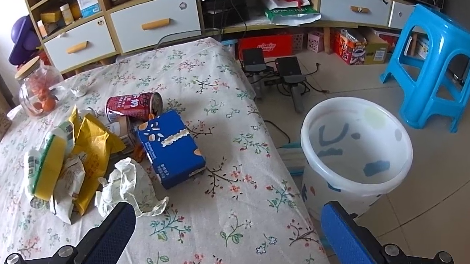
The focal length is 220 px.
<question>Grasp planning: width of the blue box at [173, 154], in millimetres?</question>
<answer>Roughly 58 mm</answer>
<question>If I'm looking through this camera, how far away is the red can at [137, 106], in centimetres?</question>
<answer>Roughly 31 cm</answer>
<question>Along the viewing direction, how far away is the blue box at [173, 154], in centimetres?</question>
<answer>Roughly 26 cm</answer>
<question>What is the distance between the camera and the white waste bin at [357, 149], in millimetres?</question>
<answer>Roughly 414 mm</answer>
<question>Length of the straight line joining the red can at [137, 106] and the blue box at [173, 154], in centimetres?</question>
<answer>Roughly 11 cm</answer>
